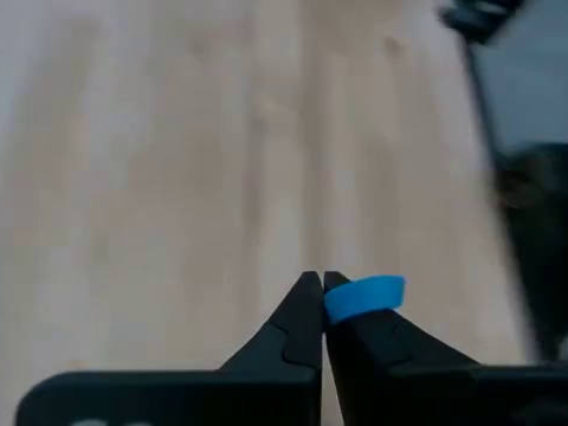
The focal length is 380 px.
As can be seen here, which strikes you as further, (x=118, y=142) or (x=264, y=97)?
(x=264, y=97)

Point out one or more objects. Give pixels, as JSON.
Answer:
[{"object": "blue rubber band", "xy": [366, 295]}]

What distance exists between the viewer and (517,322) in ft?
1.026

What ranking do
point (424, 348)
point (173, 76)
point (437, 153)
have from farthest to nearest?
point (437, 153), point (173, 76), point (424, 348)

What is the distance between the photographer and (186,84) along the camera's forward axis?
0.335 metres

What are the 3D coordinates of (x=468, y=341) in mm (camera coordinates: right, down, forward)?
(144, 100, 298)

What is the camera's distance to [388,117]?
0.368 meters

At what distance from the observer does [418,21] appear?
42.9cm

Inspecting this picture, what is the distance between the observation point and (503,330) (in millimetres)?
307

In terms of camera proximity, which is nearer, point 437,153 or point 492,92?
point 437,153

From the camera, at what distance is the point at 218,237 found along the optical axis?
0.948ft

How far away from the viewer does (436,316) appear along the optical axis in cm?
30.0

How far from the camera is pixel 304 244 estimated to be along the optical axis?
0.988 ft

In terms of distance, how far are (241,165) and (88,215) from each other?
12.2cm

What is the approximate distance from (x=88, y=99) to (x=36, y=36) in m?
0.079

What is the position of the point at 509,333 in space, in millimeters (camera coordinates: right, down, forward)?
(182, 97, 308)

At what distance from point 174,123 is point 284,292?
0.165 metres

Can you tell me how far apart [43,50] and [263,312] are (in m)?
0.283
